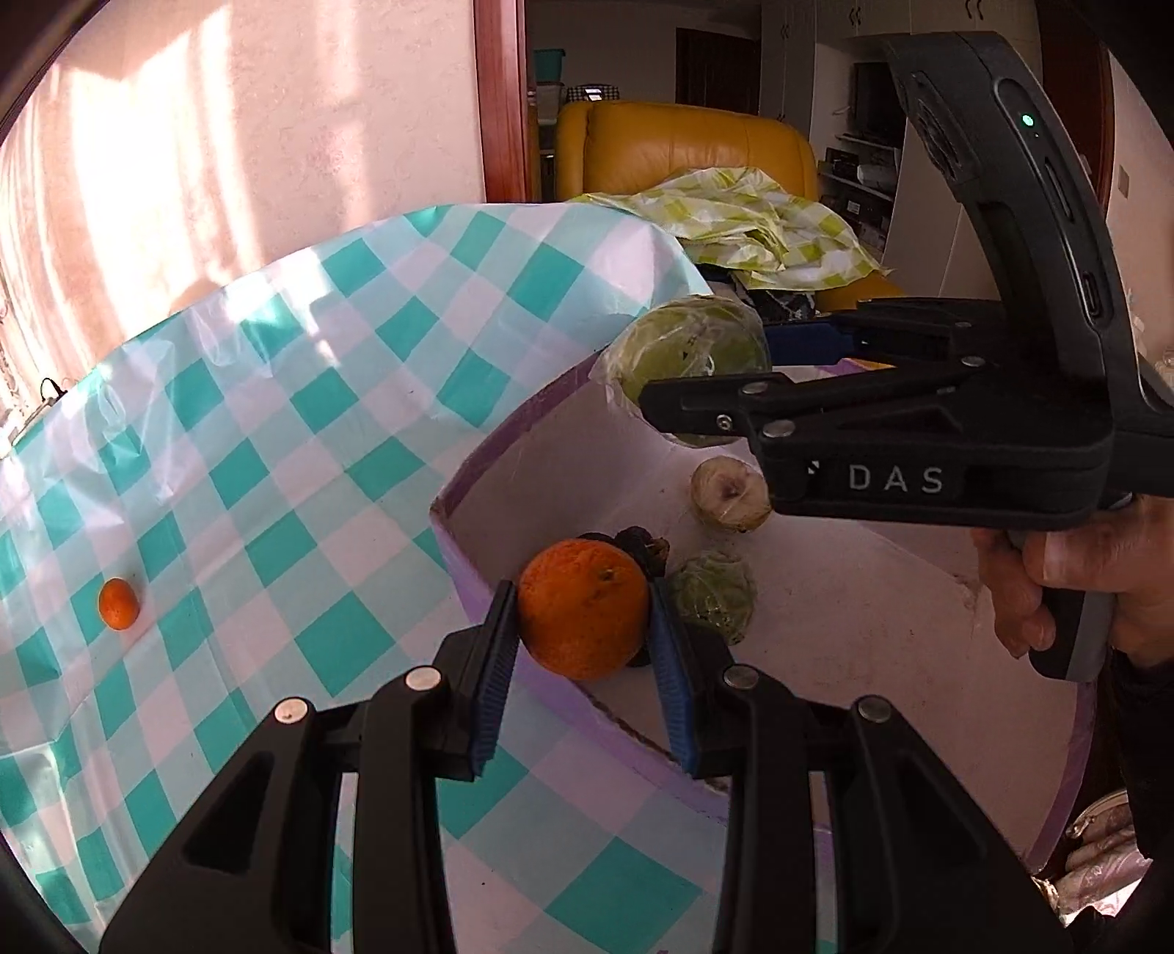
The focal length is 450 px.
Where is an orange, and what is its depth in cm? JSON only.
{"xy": [580, 594], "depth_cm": 10.4}
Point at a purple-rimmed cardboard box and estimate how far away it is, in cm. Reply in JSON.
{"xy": [862, 607], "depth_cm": 25.5}
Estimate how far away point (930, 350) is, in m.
0.121
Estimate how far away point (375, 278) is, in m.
0.416
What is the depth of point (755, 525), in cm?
27.4
